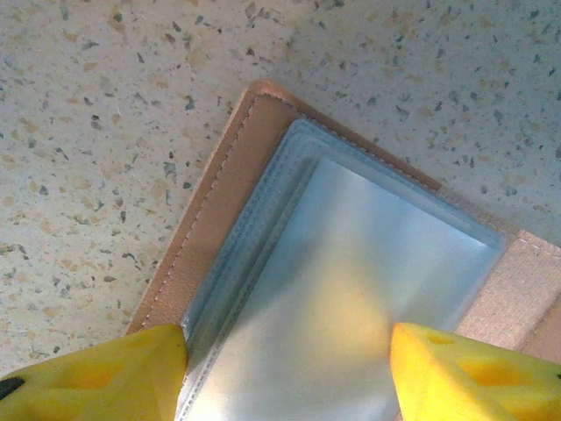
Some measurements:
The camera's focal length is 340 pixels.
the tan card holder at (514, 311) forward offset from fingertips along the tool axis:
0.017 m.
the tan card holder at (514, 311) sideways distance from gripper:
0.074 m to the right.
